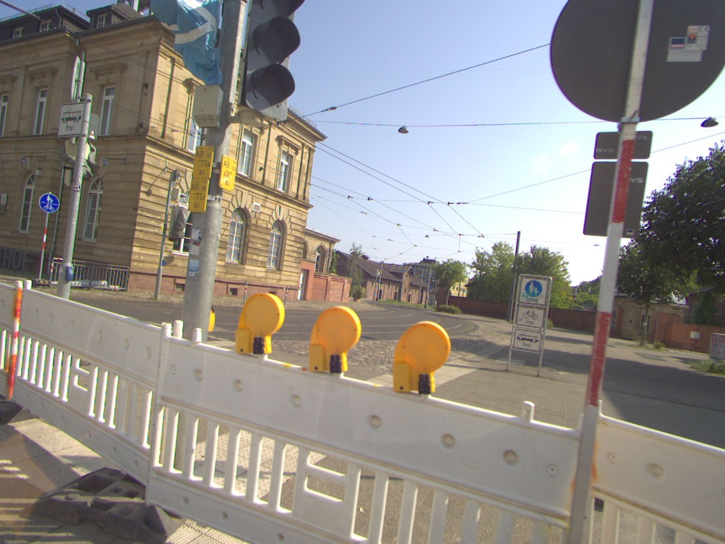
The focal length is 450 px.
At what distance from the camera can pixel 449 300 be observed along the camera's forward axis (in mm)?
60438

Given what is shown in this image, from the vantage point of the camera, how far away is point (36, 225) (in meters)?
19.2

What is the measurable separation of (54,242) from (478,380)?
767 inches

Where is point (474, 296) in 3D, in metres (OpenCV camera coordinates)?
(15.66, 3.38, 63.70)

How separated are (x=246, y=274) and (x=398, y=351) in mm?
14091

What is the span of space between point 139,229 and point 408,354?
40.2 feet

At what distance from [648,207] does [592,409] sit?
6353mm

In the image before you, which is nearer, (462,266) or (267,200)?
(267,200)

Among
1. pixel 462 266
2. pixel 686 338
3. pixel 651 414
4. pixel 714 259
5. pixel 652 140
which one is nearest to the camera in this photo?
pixel 652 140

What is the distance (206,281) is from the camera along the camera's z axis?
2767 mm

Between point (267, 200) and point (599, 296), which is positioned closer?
point (267, 200)

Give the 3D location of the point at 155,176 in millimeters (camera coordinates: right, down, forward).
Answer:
(-8403, -3715, 17884)

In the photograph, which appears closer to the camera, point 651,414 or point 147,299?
point 651,414

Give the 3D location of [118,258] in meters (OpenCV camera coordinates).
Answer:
(-9.79, -0.51, 17.53)

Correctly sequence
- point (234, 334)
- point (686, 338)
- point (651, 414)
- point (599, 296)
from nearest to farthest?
1. point (651, 414)
2. point (234, 334)
3. point (686, 338)
4. point (599, 296)

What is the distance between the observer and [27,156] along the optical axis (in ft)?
61.4

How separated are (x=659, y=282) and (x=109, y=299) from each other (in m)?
29.6

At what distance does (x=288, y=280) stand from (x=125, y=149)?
1181cm

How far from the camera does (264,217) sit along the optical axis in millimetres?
24427

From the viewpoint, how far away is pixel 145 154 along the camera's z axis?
682 inches

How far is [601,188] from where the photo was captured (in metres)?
4.02

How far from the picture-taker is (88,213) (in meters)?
19.2

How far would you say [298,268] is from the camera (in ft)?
91.7
